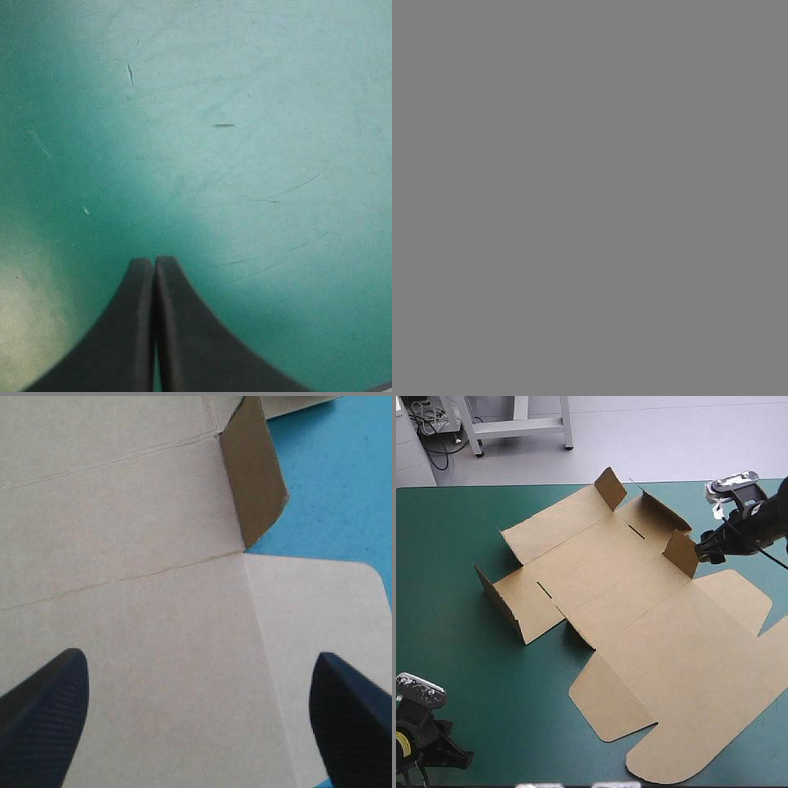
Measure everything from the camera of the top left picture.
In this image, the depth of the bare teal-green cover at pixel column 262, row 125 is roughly 18.8 centimeters.
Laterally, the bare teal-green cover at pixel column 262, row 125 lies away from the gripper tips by 5.0 centimeters right.
